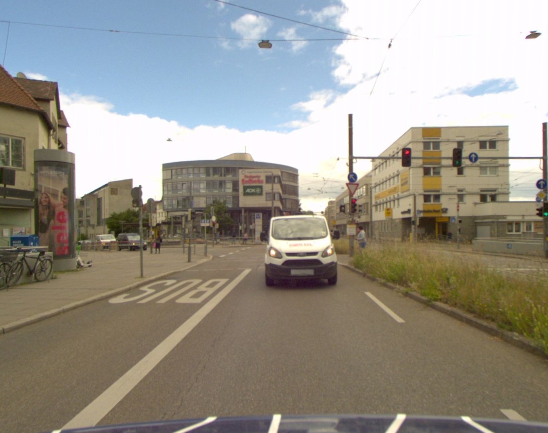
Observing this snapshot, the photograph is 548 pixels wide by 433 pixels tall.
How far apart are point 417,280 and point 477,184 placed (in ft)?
149

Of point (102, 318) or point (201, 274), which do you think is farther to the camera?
point (201, 274)

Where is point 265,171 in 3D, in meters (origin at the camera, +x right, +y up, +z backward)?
(-1.51, 9.20, -75.67)

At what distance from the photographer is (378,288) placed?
32.3 feet

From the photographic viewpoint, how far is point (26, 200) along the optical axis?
836 inches

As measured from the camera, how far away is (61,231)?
14.5 meters

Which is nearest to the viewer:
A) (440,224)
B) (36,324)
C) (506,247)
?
(36,324)

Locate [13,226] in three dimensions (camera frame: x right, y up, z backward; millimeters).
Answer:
(-14343, -607, -20484)

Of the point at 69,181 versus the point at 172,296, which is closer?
the point at 172,296

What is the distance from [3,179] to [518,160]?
27.5 m

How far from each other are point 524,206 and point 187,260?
4118 cm

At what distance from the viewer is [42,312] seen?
7.43 meters

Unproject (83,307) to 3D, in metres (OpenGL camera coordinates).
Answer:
(-4.08, -1.96, -7.88)

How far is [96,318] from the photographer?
7.17 meters

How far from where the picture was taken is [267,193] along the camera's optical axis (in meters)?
75.6

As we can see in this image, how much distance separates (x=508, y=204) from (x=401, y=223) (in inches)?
534

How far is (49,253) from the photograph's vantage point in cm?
1419

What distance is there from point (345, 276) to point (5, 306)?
9442mm

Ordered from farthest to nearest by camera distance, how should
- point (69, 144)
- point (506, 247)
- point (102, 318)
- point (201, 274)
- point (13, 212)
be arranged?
point (69, 144) → point (506, 247) → point (13, 212) → point (201, 274) → point (102, 318)

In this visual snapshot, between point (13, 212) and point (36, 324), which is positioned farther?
point (13, 212)

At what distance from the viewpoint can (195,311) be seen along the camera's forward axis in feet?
25.4

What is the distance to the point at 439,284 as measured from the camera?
755 cm

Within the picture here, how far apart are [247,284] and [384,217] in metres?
55.3
